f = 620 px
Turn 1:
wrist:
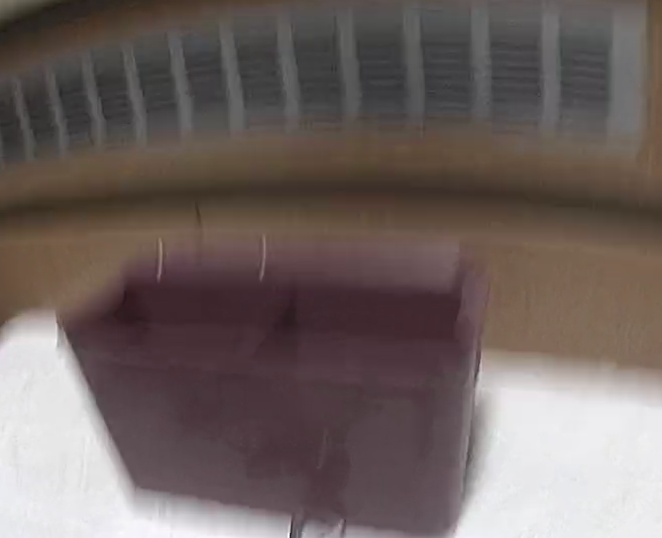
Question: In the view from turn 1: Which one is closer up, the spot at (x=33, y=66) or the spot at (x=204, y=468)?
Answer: The spot at (x=204, y=468) is nearer.

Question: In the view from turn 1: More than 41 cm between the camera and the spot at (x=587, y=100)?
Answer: No

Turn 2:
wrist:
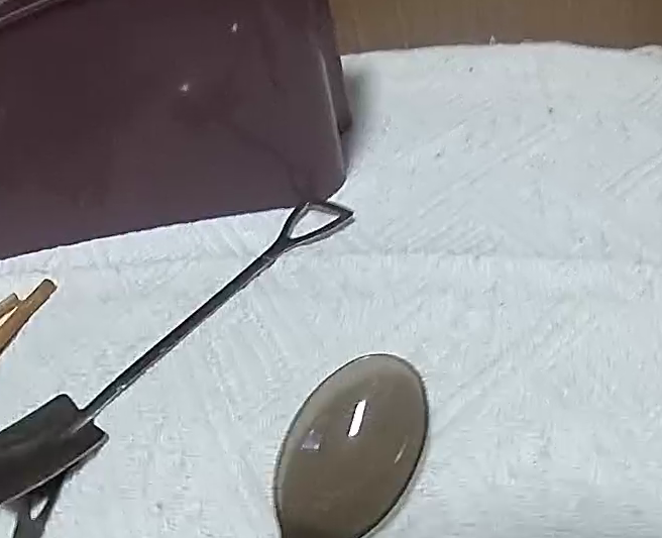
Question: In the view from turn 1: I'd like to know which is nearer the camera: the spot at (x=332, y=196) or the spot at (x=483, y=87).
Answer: The spot at (x=483, y=87) is closer.

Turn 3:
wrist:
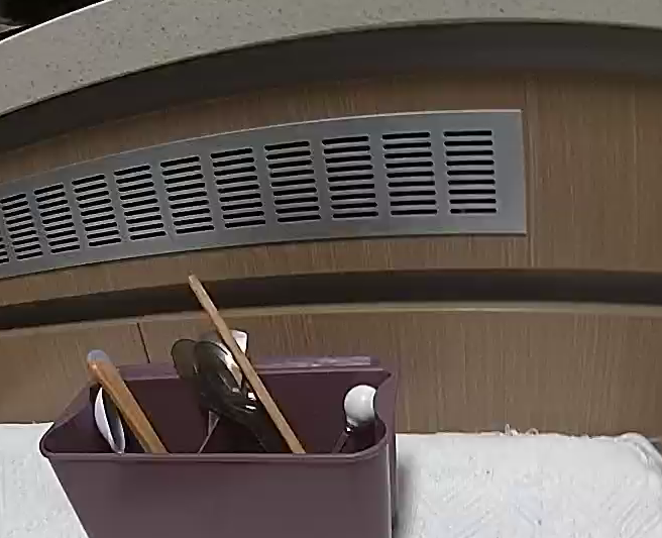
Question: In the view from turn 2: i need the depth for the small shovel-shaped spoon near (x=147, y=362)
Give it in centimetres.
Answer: 18.3 cm or so.

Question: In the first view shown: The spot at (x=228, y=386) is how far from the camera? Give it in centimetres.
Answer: I'd say 24.2 cm.

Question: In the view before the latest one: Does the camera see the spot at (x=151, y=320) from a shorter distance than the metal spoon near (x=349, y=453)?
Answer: No

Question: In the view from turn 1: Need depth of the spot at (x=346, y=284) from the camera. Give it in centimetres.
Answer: 29.4 cm.

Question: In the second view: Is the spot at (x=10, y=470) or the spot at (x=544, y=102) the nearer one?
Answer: The spot at (x=10, y=470) sits closer.

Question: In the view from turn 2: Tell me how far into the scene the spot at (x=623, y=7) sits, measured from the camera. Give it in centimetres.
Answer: The depth is 30.6 cm.

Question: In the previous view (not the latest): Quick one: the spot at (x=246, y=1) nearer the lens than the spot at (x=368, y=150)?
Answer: Yes

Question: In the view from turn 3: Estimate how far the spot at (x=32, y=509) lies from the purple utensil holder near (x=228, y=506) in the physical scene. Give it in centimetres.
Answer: About 22.0 cm.

